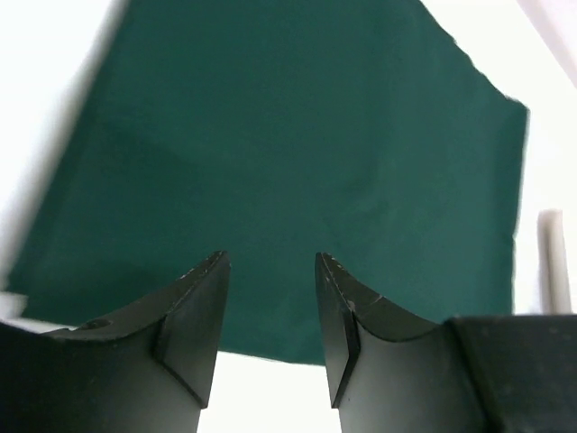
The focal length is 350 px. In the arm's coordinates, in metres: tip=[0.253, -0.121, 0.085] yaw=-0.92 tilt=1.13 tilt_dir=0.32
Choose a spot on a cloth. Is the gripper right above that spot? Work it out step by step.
Cloth: pixel (288, 152)
Where the gripper would land: (212, 263)
Error right in the image: about 0.055 m
Error up in the image: about 0.077 m
Image right, in the arm's axes = (cos(yaw), sin(yaw)) = (cos(-0.92), sin(-0.92)) = (0.606, -0.796)
Image up, in the arm's axes = (-sin(yaw), cos(yaw)) = (0.796, 0.606)
Move = error right * image right + error up * image up = 0.055 * (0.606, -0.796) + 0.077 * (0.796, 0.606) = (0.095, 0.003) m
Target = tip + move = (0.253, -0.121) + (0.095, 0.003) = (0.348, -0.118) m
Length of the move = sqrt(0.095^2 + 0.003^2) = 0.095 m
Lined up (within 0.02 m)? 0.095 >= 0.02, so no
